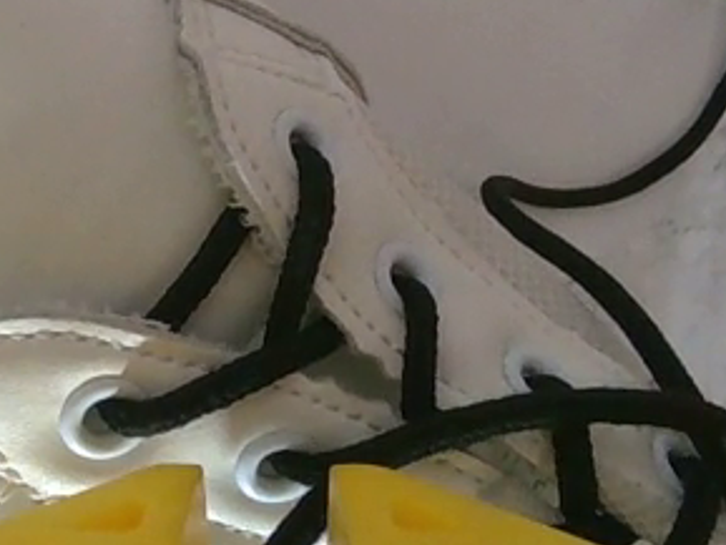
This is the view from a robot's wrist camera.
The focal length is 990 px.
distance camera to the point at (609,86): 227 mm
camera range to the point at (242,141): 102 mm
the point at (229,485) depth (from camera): 106 mm
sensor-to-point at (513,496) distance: 109 mm
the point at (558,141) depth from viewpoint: 218 mm
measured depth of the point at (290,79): 107 mm
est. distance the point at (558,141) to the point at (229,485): 135 mm
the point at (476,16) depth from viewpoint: 200 mm
